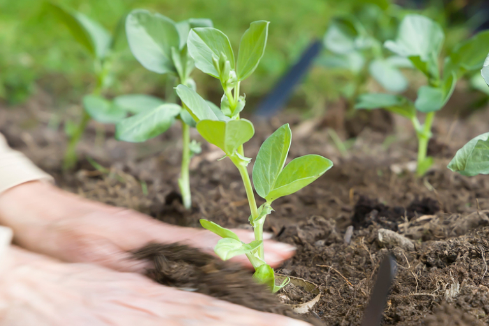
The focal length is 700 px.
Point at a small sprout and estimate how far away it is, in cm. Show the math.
Location: (238, 134)
Endpoints: (218, 30), (279, 288)
Span in pixels = √((279 − 218)² + (288 − 30)²) = 265 px
Real span ≈ 15.8 cm
Depth = focal length × real span ÷ span in pixels = 700 × 15.8 ÷ 265 = 41.7 cm
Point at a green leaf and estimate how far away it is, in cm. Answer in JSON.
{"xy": [484, 155], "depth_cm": 44.2}
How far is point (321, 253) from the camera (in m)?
0.490
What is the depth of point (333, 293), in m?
0.449
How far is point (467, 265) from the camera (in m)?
0.450
